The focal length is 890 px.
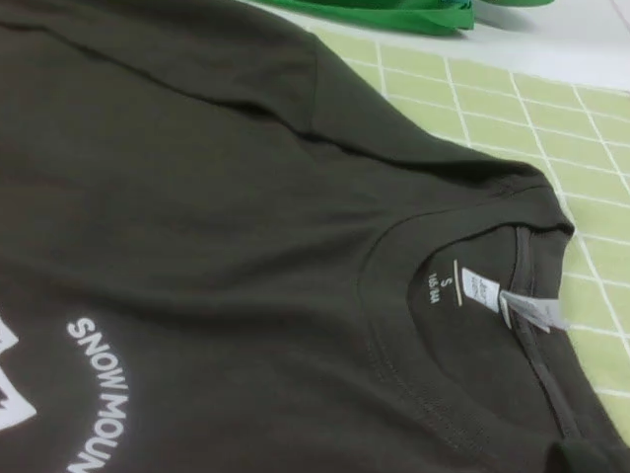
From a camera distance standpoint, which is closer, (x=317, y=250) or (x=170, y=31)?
(x=317, y=250)

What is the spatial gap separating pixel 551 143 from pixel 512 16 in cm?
22.2

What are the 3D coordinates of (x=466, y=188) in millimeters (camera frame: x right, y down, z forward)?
(81, -26, 475)

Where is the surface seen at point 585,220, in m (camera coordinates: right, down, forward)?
(0.148, -0.009, 0.482)

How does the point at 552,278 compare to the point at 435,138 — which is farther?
the point at 435,138

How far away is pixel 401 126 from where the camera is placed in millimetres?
505

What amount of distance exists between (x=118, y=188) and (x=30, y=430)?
0.465 feet

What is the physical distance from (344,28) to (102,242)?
12.53 inches

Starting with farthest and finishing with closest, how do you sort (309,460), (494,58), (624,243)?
(494,58)
(624,243)
(309,460)

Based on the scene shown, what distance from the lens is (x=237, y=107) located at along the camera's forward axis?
1.610 feet

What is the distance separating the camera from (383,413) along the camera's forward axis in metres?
0.323

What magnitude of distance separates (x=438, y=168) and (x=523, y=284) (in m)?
0.098

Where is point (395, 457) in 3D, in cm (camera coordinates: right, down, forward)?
(2.8, 7.7, 30.7)

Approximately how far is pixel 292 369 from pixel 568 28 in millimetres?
522

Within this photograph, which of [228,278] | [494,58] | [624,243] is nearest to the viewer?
[228,278]

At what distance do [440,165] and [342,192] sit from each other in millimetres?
67

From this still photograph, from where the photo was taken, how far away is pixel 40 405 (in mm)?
292

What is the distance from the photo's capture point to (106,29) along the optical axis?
20.60 inches

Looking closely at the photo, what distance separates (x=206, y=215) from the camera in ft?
1.308

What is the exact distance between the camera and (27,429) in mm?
284

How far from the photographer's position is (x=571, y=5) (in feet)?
2.639

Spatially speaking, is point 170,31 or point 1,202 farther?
point 170,31

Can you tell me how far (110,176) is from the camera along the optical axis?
0.405 meters
